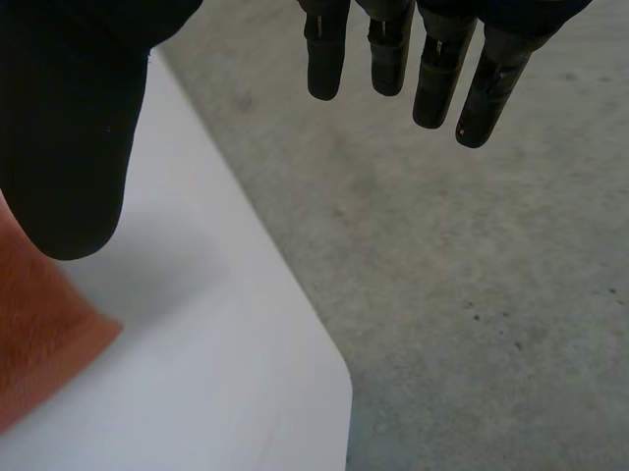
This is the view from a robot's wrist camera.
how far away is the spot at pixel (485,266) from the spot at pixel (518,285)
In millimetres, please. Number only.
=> 54
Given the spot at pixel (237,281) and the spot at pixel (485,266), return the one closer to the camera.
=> spot at pixel (237,281)
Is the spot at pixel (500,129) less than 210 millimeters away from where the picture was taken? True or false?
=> false
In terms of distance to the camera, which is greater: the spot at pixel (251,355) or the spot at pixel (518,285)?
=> spot at pixel (518,285)
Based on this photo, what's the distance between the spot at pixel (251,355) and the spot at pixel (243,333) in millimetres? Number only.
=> 23
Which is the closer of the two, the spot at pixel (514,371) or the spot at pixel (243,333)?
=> spot at pixel (243,333)
